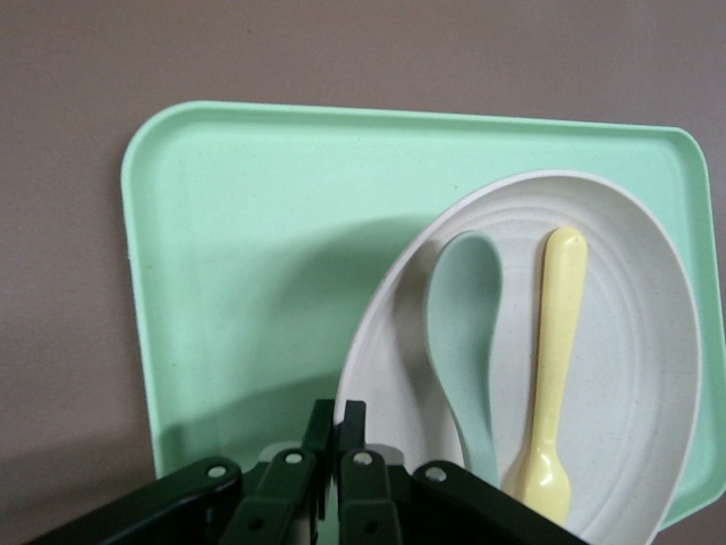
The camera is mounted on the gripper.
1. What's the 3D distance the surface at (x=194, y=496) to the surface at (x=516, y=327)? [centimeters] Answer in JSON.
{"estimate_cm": 15}
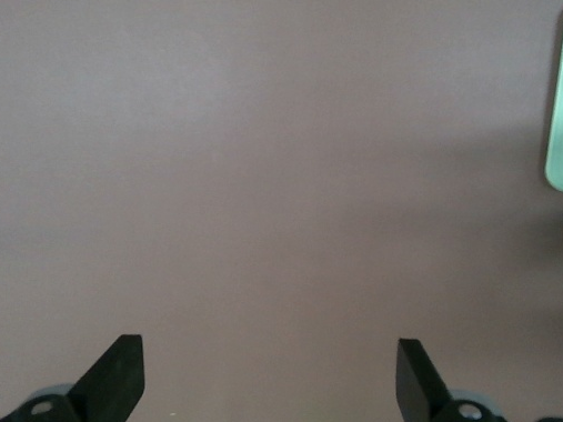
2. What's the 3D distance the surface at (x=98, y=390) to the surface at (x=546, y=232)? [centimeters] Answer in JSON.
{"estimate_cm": 67}
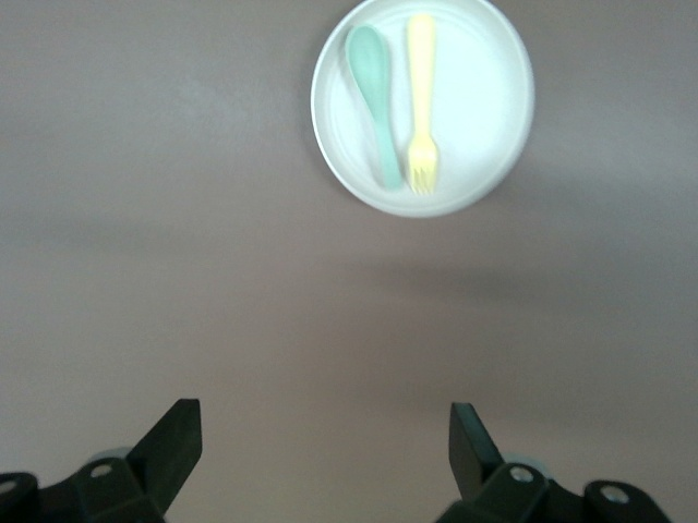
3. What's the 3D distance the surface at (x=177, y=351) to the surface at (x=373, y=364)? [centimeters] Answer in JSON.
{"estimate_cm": 22}
